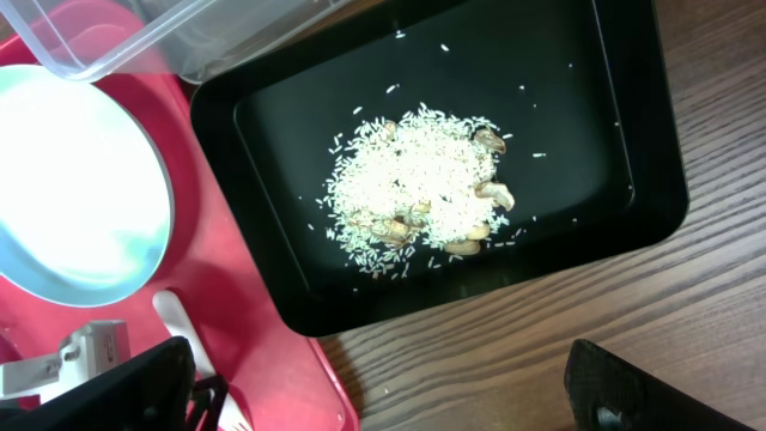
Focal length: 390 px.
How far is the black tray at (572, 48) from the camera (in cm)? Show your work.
Physical size ≈ 27.2 cm
Opposite edges: (229, 202), (665, 85)
Size in pixels = √((665 − 229)² + (202 − 85)²) = 451 px
Depth = focal length × physical size / size in pixels = 390 × 27.2 / 451 = 23.5 cm
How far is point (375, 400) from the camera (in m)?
0.333
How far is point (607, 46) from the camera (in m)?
0.238
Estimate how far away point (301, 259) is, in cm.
30.2
